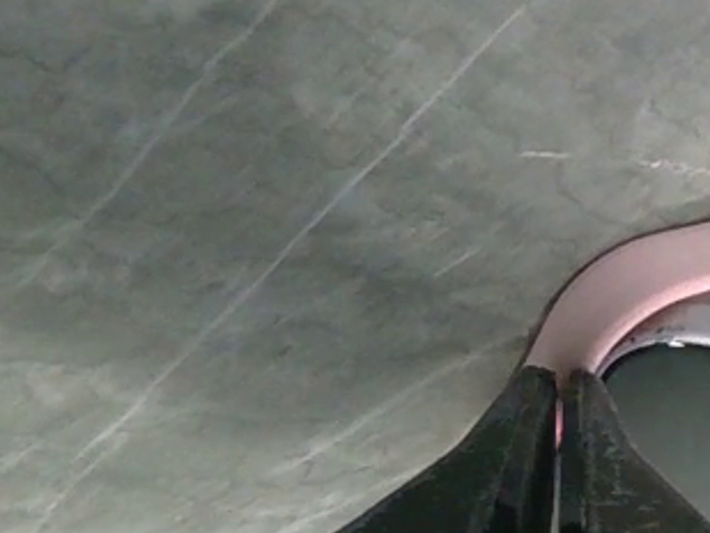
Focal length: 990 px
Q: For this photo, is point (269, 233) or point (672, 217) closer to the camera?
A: Point (269, 233) is closest.
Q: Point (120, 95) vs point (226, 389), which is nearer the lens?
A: The nearer one is point (120, 95).
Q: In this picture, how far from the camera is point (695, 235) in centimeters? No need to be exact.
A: I'd say 15 cm.
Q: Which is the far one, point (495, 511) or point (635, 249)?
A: Point (635, 249) sits farther back.
